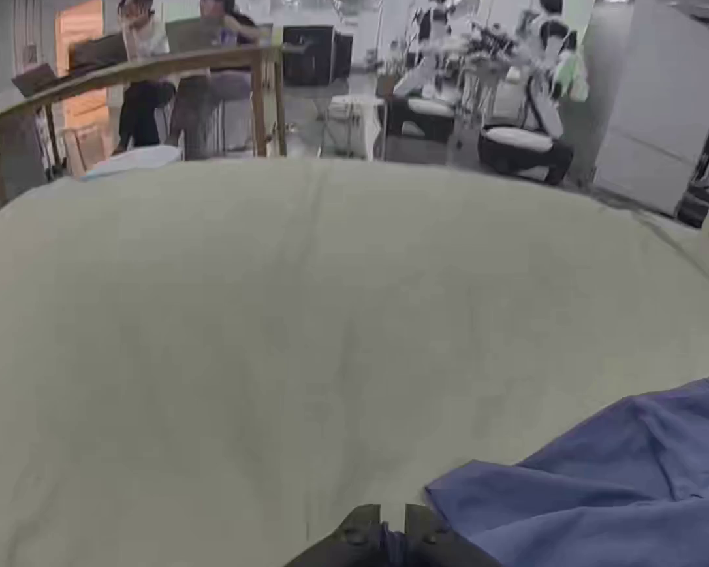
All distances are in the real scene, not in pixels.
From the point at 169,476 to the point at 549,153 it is 288.4cm.
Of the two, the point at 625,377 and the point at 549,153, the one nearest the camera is the point at 625,377.
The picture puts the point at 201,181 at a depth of 66.2cm.
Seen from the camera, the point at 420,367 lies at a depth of 29.2cm.
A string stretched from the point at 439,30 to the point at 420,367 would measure 342.1cm.
